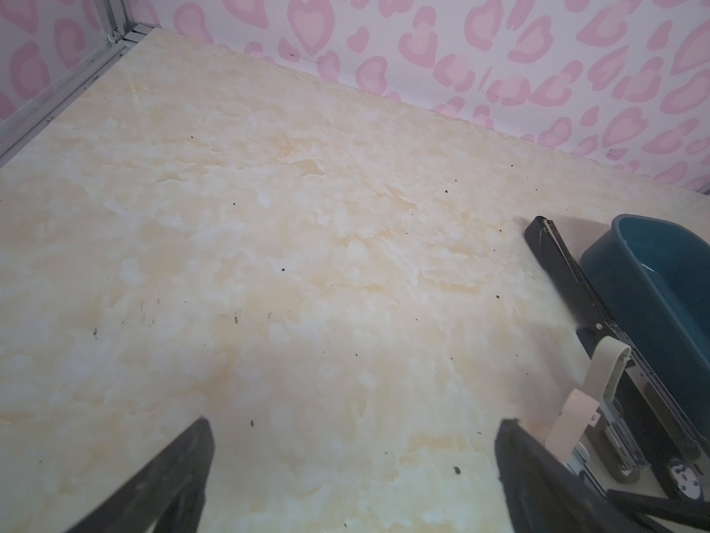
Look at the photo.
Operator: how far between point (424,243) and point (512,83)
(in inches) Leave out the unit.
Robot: 15.2
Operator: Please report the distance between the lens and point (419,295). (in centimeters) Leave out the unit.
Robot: 30.7
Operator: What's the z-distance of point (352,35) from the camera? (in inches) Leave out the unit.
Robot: 19.0
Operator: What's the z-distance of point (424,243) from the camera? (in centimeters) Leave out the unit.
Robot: 34.9
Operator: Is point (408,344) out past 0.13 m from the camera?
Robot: yep
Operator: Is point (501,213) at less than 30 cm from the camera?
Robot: nope
